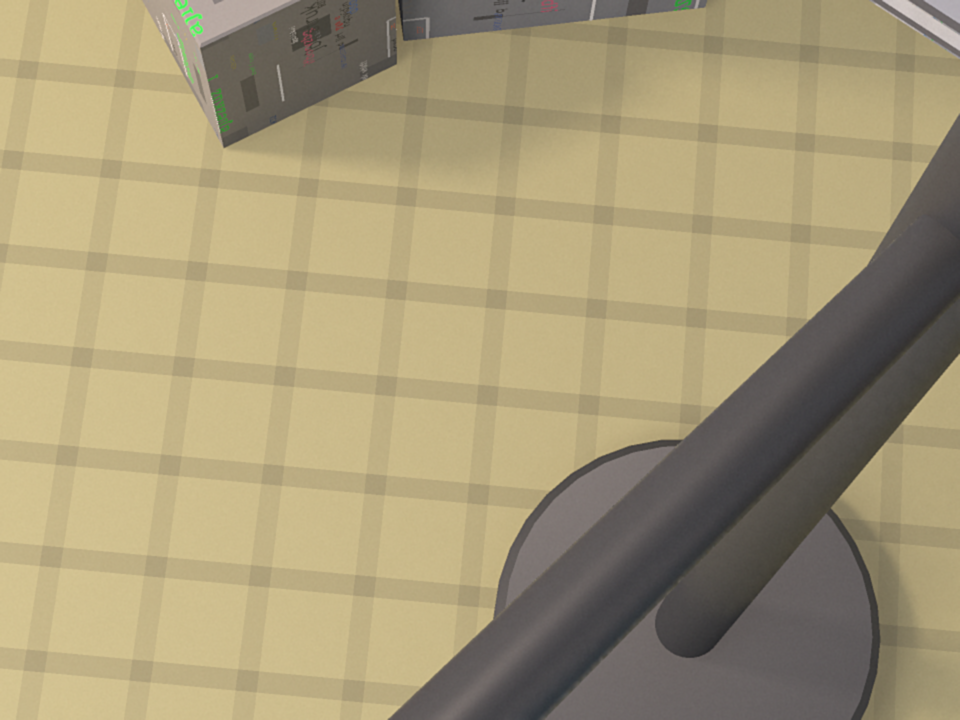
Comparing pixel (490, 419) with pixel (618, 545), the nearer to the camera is pixel (618, 545).
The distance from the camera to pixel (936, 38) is 669 mm.
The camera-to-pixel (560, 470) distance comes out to 625 mm.
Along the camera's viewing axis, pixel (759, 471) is 242 mm out.
